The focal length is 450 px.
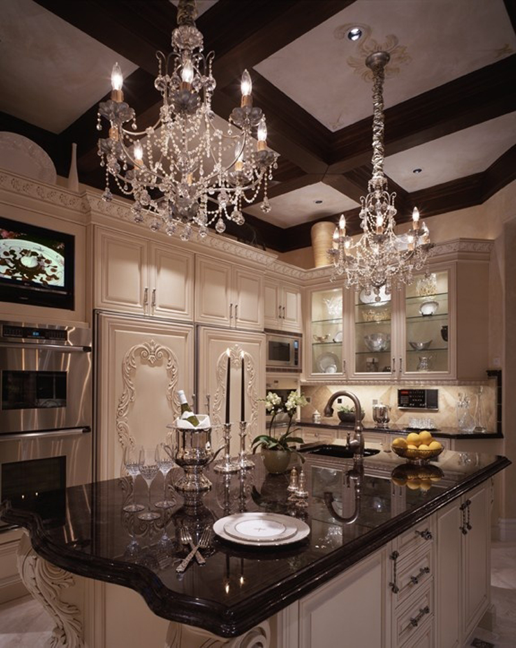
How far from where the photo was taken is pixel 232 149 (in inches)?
140

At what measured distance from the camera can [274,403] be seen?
2.26 m

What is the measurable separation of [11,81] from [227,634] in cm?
309

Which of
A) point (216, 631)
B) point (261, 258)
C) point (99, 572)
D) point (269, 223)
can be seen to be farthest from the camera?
point (269, 223)

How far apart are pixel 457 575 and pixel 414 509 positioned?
84 centimetres

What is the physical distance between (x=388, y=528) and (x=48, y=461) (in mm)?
2200

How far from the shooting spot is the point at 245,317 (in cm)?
422

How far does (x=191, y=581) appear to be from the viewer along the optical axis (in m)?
1.02

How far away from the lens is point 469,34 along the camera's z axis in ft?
7.82

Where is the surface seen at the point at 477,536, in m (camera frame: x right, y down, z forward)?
(1.15, 1.11, 2.38)

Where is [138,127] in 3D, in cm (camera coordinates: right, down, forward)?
(-77, -127, 294)

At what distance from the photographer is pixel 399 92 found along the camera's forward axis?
290 cm

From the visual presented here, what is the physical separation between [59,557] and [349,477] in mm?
1290

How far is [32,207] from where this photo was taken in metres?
2.87

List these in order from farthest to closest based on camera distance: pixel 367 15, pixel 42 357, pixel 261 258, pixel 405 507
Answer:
pixel 261 258
pixel 42 357
pixel 367 15
pixel 405 507

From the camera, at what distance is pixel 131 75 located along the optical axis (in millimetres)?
2666

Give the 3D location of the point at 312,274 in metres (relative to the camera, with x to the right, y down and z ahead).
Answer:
(0.62, -0.56, 5.13)

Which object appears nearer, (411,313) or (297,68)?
(297,68)

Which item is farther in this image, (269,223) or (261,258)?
(269,223)

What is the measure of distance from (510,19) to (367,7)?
2.42 feet

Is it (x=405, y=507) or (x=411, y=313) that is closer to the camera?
(x=405, y=507)

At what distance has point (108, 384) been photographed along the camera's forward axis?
3.08 meters

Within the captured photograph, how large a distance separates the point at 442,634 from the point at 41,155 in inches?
138
